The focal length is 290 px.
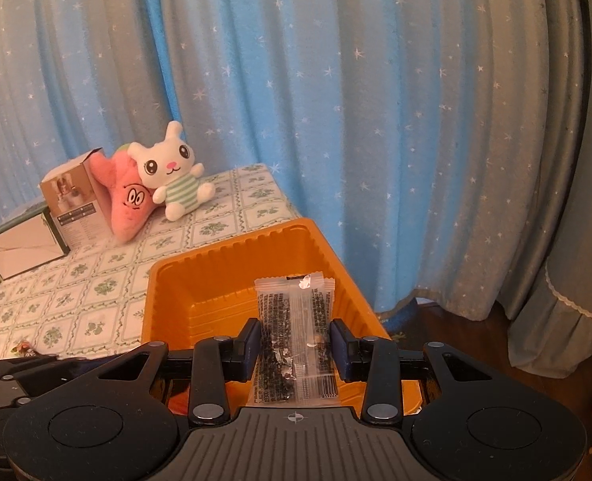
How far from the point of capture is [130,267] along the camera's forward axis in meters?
0.46

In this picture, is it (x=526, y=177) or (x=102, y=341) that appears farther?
(x=526, y=177)

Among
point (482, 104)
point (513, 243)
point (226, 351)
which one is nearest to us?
point (226, 351)

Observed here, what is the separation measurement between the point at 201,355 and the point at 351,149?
30.67 inches

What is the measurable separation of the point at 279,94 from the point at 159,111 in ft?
1.01

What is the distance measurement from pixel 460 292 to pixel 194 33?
124.4cm

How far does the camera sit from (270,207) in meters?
0.54

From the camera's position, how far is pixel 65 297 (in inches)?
16.30

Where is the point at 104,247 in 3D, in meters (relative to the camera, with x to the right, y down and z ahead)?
(-0.403, 0.010, 0.534)

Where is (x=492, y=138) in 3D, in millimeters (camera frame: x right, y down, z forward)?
(588, -315, 714)

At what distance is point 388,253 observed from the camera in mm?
949

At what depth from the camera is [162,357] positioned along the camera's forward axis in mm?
78

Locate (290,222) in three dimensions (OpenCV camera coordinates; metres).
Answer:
(-0.007, -0.023, 0.379)

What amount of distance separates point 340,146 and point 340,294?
1.993 feet

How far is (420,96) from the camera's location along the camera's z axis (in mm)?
690

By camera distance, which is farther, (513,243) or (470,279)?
(470,279)

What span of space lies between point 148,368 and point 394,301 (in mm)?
1137

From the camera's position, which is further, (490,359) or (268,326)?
(490,359)

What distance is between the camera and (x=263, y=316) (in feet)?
0.47

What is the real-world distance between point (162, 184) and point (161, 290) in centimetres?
28.7

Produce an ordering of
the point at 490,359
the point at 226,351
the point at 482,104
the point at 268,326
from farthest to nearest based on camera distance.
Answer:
the point at 490,359
the point at 482,104
the point at 268,326
the point at 226,351

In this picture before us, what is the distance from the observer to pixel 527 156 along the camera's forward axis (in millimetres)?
663

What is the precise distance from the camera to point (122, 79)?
58.2 centimetres
